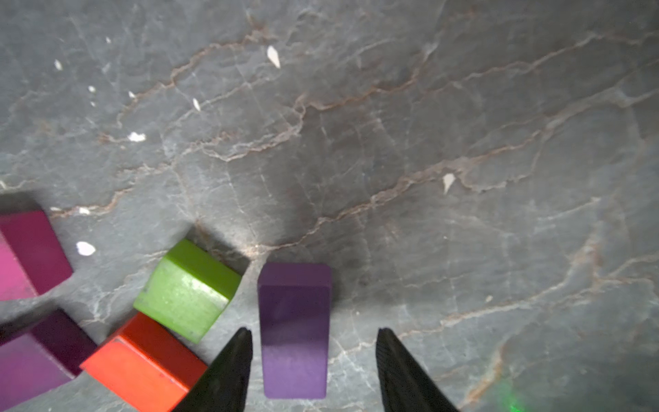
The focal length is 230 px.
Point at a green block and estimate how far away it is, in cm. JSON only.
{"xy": [188, 290], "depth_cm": 9.1}
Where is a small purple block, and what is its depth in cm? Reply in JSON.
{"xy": [293, 285], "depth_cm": 8.6}
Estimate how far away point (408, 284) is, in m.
0.107
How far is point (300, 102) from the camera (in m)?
0.084
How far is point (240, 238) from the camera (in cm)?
10.0
